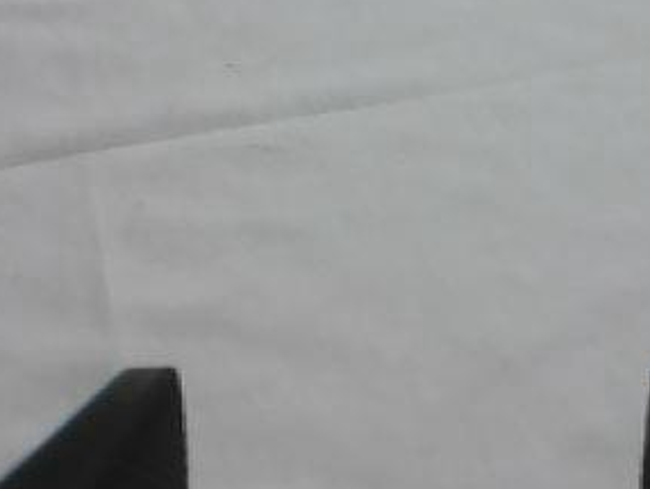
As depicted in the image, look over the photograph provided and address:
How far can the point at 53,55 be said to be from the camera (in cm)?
32.2

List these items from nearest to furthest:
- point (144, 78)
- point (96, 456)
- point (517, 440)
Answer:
point (96, 456) < point (517, 440) < point (144, 78)

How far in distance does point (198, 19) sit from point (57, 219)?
84 mm

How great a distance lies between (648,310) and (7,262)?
153 mm

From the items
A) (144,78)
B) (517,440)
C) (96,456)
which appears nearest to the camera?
(96,456)

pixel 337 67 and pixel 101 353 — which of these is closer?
pixel 101 353

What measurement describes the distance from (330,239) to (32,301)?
0.071 metres

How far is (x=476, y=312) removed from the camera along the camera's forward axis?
267 millimetres

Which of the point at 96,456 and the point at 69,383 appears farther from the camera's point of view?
the point at 69,383

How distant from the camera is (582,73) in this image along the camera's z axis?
12.67 inches

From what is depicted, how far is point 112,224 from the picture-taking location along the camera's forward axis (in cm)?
28.3

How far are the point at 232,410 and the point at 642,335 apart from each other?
96mm

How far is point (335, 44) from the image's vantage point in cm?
32.9

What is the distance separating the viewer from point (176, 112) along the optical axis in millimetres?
308

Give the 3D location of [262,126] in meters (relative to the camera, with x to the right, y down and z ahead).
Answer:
(-0.017, -0.032, 0.305)

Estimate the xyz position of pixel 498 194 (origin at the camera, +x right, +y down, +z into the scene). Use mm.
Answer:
(45, -13, 291)

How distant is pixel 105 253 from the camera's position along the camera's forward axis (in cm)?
27.6

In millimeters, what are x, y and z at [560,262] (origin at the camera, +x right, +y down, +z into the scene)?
(58, 5, 276)

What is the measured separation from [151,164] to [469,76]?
95 millimetres

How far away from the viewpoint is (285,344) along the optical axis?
260 mm

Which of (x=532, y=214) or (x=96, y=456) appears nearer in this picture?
(x=96, y=456)

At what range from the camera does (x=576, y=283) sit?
0.896 feet

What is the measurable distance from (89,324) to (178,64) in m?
0.091
